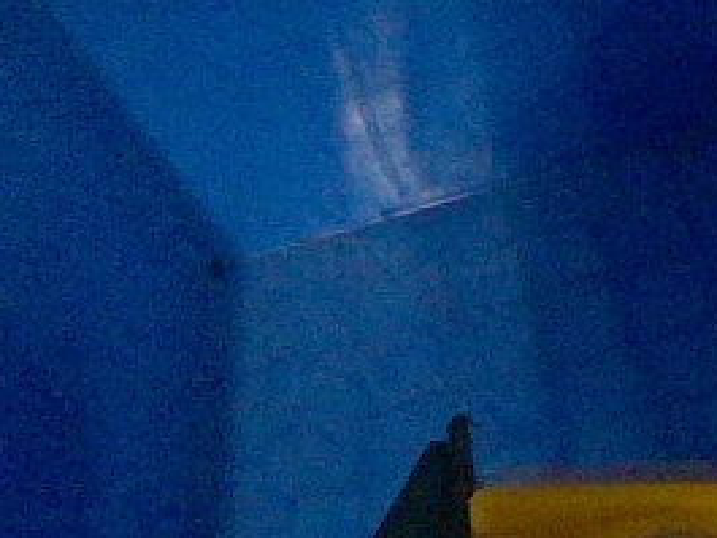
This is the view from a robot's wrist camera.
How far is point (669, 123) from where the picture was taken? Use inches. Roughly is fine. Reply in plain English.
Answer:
Point (669, 123) sits 16in from the camera.
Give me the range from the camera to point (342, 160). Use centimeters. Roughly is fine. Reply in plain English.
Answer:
Point (342, 160) appears at a camera distance of 43cm.
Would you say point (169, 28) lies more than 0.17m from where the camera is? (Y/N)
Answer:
Y
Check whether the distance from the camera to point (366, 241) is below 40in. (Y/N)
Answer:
Y
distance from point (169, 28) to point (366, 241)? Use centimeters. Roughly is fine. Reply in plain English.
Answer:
The 3D distance between point (169, 28) and point (366, 241) comes to 11cm.
